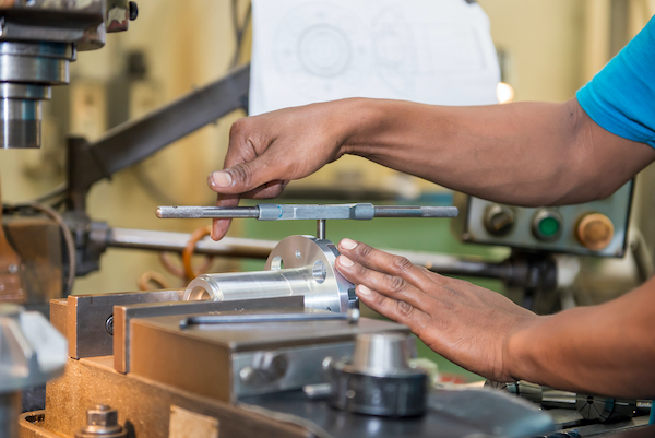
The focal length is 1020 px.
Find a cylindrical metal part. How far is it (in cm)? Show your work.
Location: (308, 212)
Endpoints: (157, 212), (456, 212)
Size in pixels = 456 - 157 = 299 px
Actual size: about 28.7 cm
Depth = focal length * actual size / size in pixels = 1020 * 28.7 / 299 = 97.9 cm
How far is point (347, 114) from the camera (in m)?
1.119
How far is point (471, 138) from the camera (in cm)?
122.2
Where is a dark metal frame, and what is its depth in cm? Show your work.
Location: (152, 134)
Endpoints: (67, 180), (248, 80)
Size in pixels = sqrt((248 - 67)^2 + (180 - 80)^2) = 207 px
Actual size: about 29.4 cm
Depth = focal length * actual size / size in pixels = 1020 * 29.4 / 207 = 144.9 cm
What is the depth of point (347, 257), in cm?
96.1
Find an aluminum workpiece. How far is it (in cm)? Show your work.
Location: (285, 277)
Endpoints: (187, 286), (346, 280)
Size in pixels = sqrt((346 - 187)^2 + (286 - 280)^2) = 159 px
Actual size: about 14.6 cm
Depth = focal length * actual size / size in pixels = 1020 * 14.6 / 159 = 93.7 cm
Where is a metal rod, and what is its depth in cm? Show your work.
Location: (270, 245)
Endpoints: (90, 235), (509, 268)
Size in pixels = sqrt((509 - 90)^2 + (268 - 235)^2) = 420 px
Actual size: about 61.1 cm
Depth = focal length * actual size / size in pixels = 1020 * 61.1 / 420 = 148.4 cm
